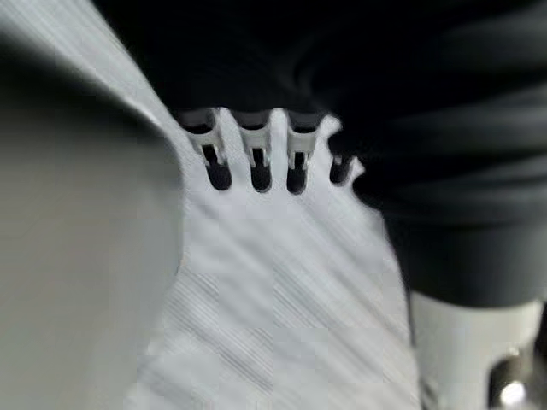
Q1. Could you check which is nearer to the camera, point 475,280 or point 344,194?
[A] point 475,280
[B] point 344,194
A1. [A] point 475,280

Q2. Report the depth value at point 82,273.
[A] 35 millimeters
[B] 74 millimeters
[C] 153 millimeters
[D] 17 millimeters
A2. [C] 153 millimeters

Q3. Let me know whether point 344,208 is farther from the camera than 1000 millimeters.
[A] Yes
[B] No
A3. [B] No

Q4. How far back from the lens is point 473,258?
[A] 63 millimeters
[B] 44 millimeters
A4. [A] 63 millimeters

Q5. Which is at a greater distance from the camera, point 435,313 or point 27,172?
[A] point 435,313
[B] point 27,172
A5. [B] point 27,172

